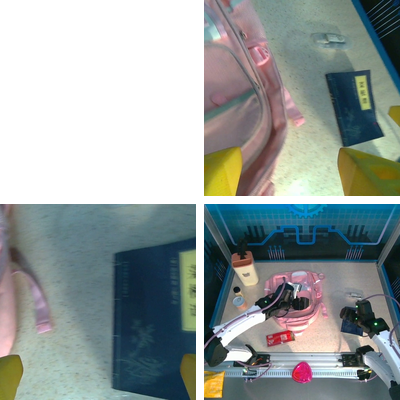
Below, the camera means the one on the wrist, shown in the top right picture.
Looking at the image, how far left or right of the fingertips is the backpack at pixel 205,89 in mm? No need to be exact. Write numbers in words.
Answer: Left by one hundred ten millimetres
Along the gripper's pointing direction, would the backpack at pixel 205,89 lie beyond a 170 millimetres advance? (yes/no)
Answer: No
